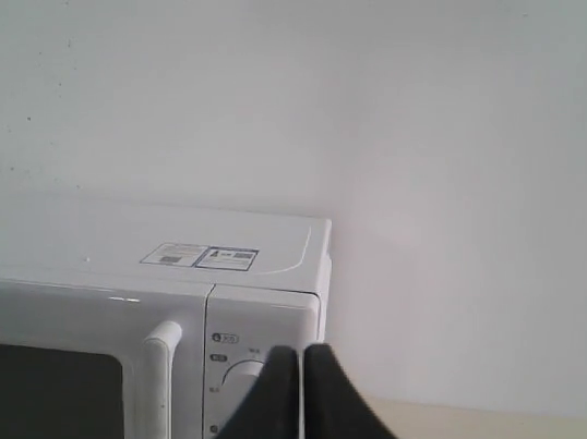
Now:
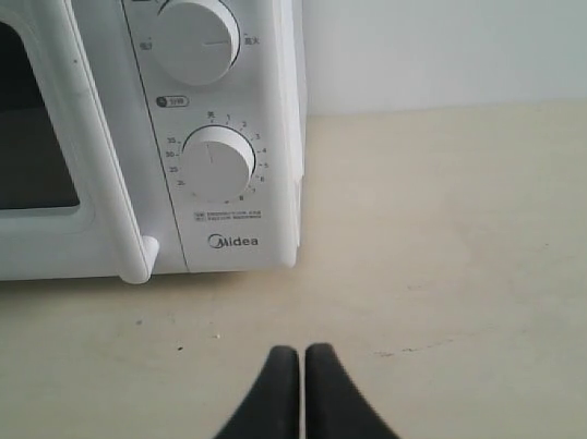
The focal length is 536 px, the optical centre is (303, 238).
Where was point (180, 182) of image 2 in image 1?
out of view
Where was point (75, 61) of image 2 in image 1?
[163, 406]
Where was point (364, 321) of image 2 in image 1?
out of view
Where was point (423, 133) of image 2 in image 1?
[421, 431]
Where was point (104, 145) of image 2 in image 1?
out of view
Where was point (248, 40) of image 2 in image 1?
hidden
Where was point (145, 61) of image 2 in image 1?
[210, 400]
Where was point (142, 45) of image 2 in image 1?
[210, 388]
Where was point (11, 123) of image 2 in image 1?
[93, 423]
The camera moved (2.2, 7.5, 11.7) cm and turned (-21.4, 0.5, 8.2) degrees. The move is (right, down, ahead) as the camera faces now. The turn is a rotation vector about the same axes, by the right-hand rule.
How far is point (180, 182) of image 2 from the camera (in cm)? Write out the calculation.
In image 1: out of view, so can't triangulate
Depth by eye ≈ 35.0 cm
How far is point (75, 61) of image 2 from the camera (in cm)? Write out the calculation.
In image 1: (163, 406)
Lens distortion: small
Without the rotation = (163, 406) rotated by (21.4, -0.5, -8.2) degrees = (175, 219)
Shift in y = 219 - 61 = 158 px
Pixels from centre = 219 - 238 = -19 px
Depth = (focal length × move down - pixels from centre × move ahead) / shift = (536 × 7.5 - (-19) × 11.7) / 158 = (4020 - (-222.3)) / 158 = 4242.3 / 158 = 26.9 cm
